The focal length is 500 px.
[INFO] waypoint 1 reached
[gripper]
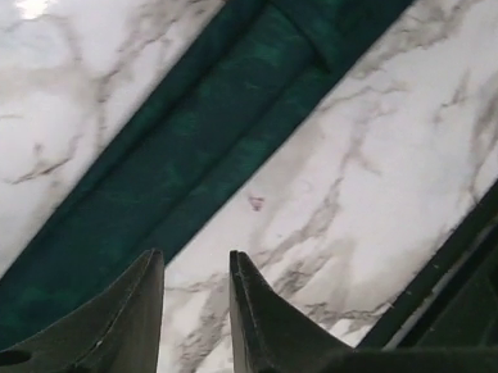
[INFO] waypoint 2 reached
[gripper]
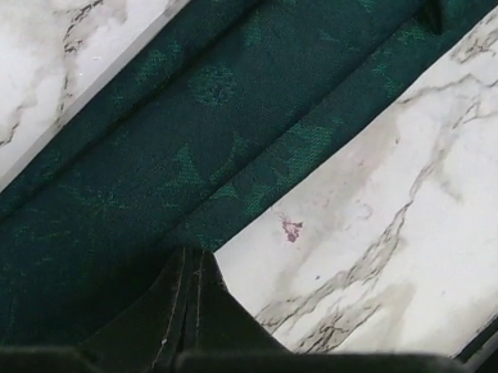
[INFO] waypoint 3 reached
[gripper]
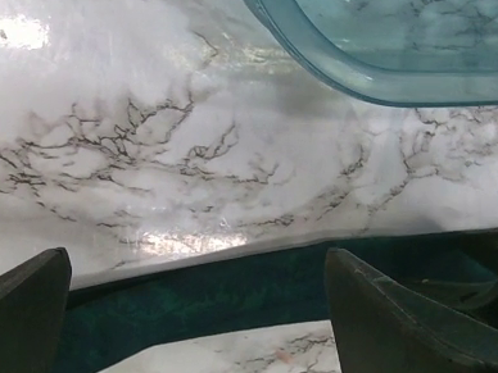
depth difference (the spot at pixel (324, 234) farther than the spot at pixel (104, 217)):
5 centimetres
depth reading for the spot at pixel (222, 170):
25 centimetres
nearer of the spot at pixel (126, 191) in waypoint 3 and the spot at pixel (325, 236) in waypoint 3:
the spot at pixel (126, 191) in waypoint 3
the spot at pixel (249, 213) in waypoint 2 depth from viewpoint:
15 centimetres
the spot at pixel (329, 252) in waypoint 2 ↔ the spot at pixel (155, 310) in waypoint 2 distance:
9 centimetres
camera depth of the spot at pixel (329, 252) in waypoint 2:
18 centimetres
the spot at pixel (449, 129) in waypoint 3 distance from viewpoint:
30 centimetres
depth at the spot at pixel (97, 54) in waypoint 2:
13 centimetres
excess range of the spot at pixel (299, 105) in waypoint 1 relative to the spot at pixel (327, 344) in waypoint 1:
16 centimetres
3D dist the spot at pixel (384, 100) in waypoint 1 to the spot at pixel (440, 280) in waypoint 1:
12 centimetres
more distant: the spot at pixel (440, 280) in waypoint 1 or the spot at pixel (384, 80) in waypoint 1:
the spot at pixel (440, 280) in waypoint 1
